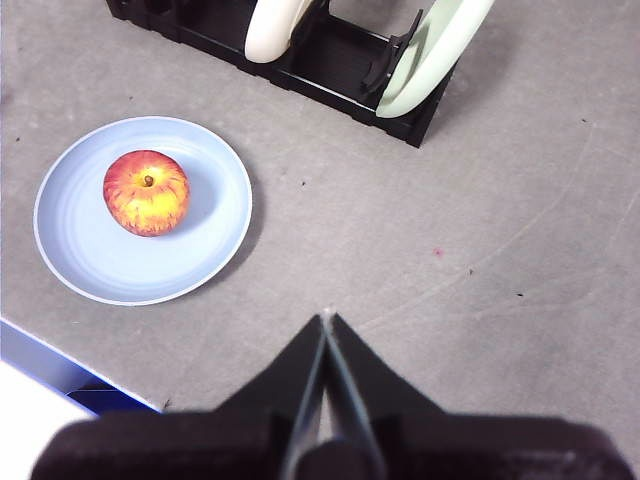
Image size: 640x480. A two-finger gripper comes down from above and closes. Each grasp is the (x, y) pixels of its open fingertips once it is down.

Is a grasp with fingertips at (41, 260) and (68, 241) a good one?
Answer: Yes

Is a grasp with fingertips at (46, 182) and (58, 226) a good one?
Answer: No

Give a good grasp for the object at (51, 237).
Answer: [[42, 271], [81, 249]]

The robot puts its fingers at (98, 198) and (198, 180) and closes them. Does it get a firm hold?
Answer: Yes

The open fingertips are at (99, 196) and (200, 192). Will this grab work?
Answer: Yes

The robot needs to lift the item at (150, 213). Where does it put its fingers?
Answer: [[103, 220], [195, 173]]

